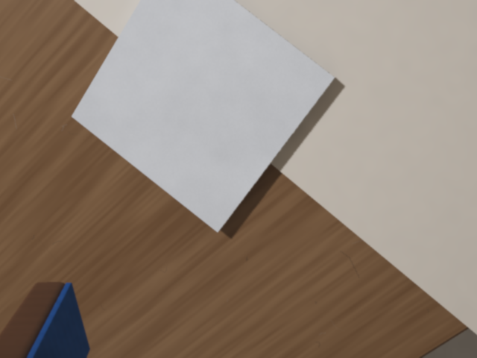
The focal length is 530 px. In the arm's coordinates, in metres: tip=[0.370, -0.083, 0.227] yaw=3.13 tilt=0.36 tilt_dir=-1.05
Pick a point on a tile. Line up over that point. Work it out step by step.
Tile: pixel (200, 100)
Spot straight below the gripper: (339, 184)
Error right in the image ≈ -0.068 m
Error up in the image ≈ 0.042 m
Image right, in the arm's axes = (cos(yaw), sin(yaw)) = (cos(3.13), sin(3.13)) = (-1.000, 0.012)
Image up, in the arm's axes = (-sin(yaw), cos(yaw)) = (-0.012, -1.000)
Move = error right × image right + error up × image up = -0.068 × (-1.000, 0.012) + 0.042 × (-0.012, -1.000) = (0.067, -0.043) m
Target = tip + move = (0.370, -0.083) + (0.067, -0.043) = (0.437, -0.126) m
Distance to move = √(0.067² + (-0.043)²) = 0.080 m
Already lined up (within 0.02 m)? 0.080 ≥ 0.02, so no
